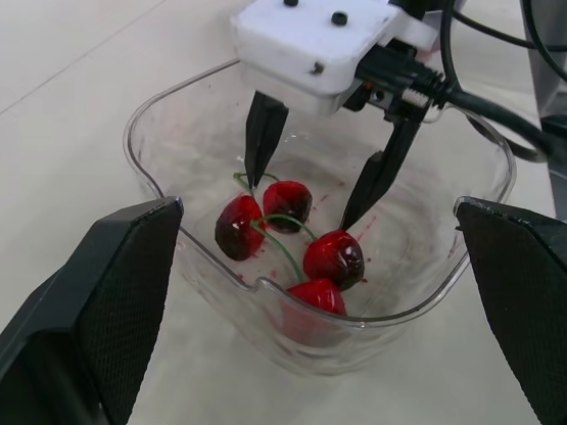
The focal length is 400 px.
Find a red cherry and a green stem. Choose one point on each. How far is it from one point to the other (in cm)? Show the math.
Red cherry: at (335, 256), depth: about 19.6 cm
Green stem: at (253, 223), depth: about 20.6 cm
Offset in the image plane: about 4.3 cm
Depth offset = 20.6 - 19.6 = 1.0 cm
Straight-line distance = sqrt(offset in the image plane^2 + depth offset^2) = sqrt(4.3^2 + 1.0^2) = 4.4 cm
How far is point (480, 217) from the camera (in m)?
0.090
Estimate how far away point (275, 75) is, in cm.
12.9
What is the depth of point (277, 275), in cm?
21.4
